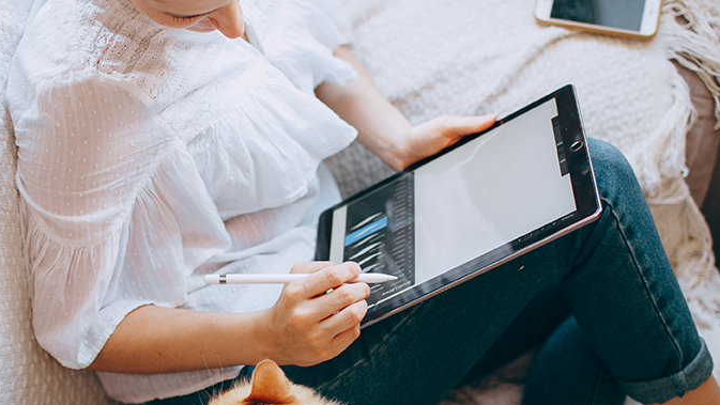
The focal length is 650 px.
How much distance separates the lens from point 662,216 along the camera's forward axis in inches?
45.3

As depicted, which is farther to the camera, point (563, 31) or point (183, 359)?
point (563, 31)

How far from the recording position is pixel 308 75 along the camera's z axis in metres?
1.02

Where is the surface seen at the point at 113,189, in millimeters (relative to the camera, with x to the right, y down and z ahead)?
(-282, -15, 731)

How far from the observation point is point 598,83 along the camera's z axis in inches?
43.8

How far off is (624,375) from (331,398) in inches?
16.3

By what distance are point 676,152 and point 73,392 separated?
974mm

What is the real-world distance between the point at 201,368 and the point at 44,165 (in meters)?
0.32

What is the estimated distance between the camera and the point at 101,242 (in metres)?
0.74

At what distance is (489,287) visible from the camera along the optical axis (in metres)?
0.85

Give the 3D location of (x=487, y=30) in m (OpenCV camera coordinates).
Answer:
(0.22, -0.30, 1.18)

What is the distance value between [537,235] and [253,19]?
1.63ft

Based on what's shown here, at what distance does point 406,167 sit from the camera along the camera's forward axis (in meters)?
1.01

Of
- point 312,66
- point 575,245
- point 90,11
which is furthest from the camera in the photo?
point 312,66

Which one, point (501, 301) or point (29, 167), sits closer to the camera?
point (29, 167)

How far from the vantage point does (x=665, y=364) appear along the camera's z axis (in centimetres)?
89

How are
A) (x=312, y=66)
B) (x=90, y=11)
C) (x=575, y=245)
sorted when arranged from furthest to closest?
(x=312, y=66), (x=575, y=245), (x=90, y=11)

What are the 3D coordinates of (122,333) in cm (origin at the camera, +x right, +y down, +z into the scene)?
(-29, 16, 77)

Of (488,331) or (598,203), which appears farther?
(488,331)

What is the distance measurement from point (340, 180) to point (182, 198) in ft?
1.40

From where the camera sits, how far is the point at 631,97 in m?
1.11

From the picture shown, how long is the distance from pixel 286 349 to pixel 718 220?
113 centimetres

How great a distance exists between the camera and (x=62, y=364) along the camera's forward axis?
0.81 meters
